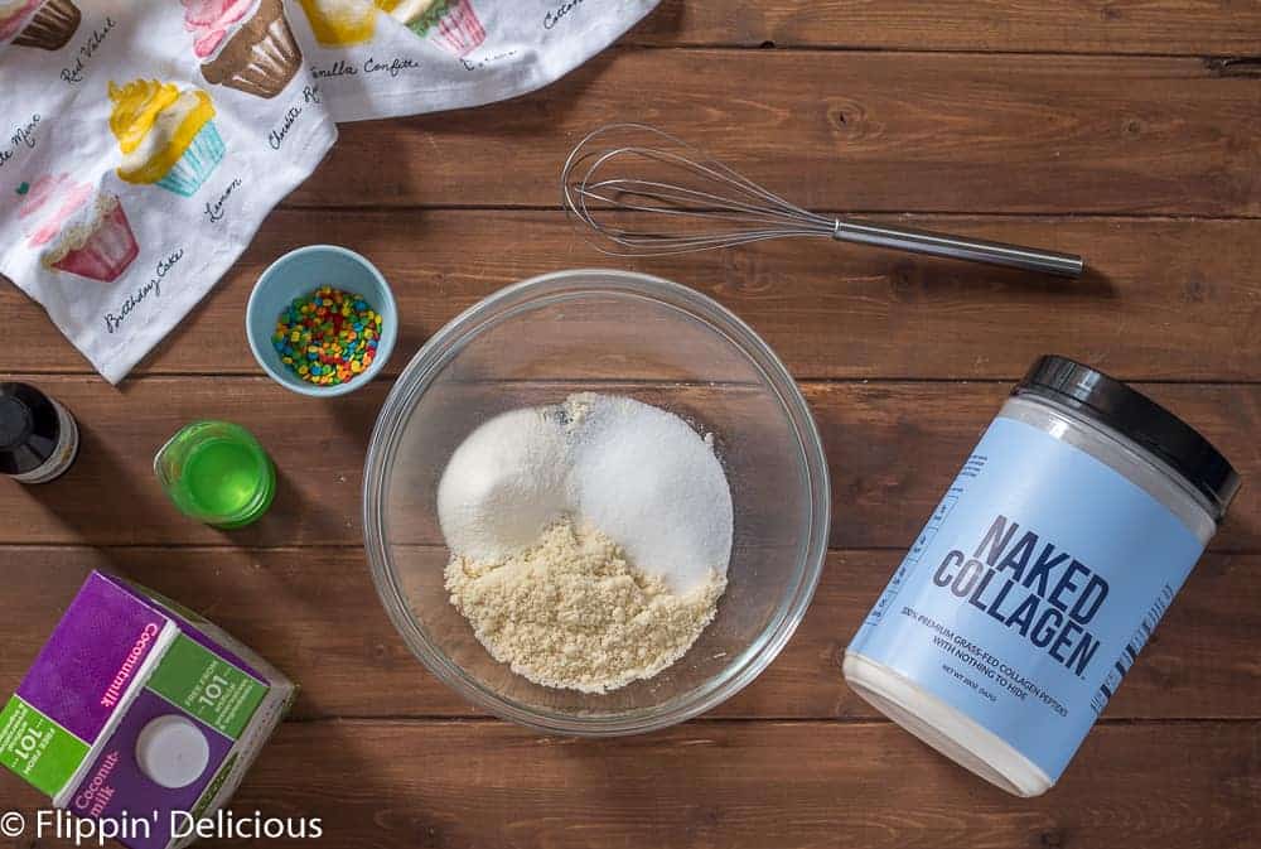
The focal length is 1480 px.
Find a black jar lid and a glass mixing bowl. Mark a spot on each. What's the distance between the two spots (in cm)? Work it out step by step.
Black jar lid: at (1135, 423), depth ≈ 64.4 cm
Glass mixing bowl: at (643, 368), depth ≈ 74.6 cm
Offset in the image plane ≈ 21.4 cm
Depth offset = 74.6 - 64.4 = 10.2 cm
Distance = √(offset in the image plane² + depth offset²) = √(21.4² + 10.2²) = 23.7 cm
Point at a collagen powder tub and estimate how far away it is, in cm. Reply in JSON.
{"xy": [1042, 575], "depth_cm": 64.7}
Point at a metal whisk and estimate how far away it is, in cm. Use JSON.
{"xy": [728, 207], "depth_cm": 74.9}
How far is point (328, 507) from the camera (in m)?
0.743
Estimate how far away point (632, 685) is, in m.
0.724
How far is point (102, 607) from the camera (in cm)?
66.7
